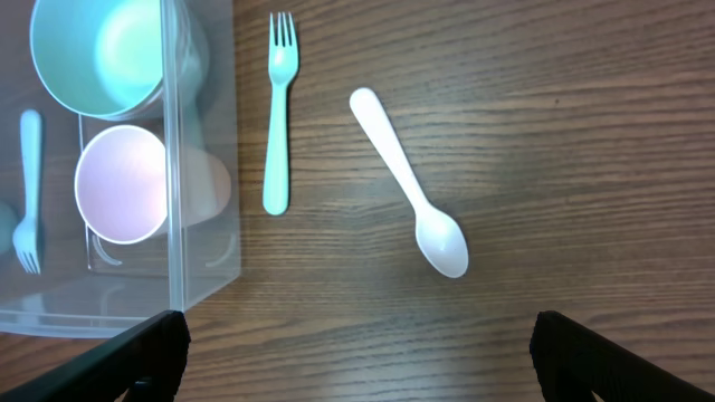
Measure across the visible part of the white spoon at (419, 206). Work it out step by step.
True span ≈ 15.8 cm
Opposite edges: (351, 97), (462, 274)
Span in pixels = √((462 − 351)² + (274 − 97)²) = 209 px
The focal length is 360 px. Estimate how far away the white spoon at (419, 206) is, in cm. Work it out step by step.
Distance from the camera = focal length × true span / span in pixels = 360 × 15.8 / 209 = 27.2 cm
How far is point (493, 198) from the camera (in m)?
0.270
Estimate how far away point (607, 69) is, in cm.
25.2
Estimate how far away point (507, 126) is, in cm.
26.6
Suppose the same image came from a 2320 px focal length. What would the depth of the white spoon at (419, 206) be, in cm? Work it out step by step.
Distance from the camera = focal length × true span / span in pixels = 2320 × 15.8 / 209 = 175.4 cm
